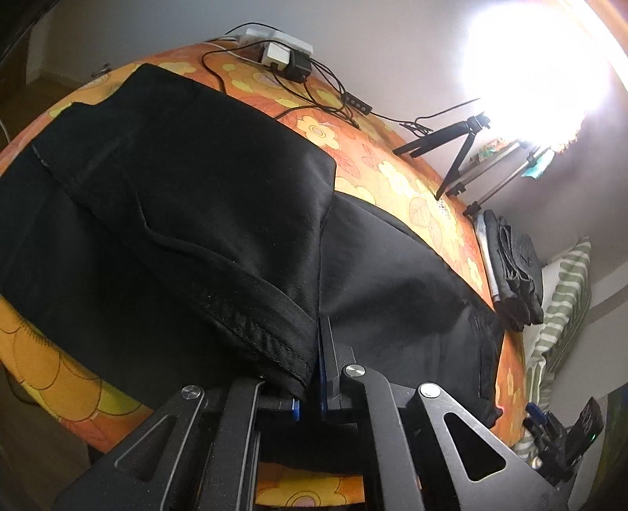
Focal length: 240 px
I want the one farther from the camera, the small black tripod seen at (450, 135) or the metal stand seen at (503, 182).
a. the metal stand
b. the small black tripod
a
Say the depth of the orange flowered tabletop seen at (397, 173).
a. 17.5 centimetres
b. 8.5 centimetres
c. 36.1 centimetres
c
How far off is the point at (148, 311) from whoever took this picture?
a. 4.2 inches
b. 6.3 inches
a
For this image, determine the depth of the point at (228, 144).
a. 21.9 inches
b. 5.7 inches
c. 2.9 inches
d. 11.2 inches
b
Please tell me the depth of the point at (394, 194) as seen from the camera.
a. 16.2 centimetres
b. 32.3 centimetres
b
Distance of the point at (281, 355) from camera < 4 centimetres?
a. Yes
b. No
b
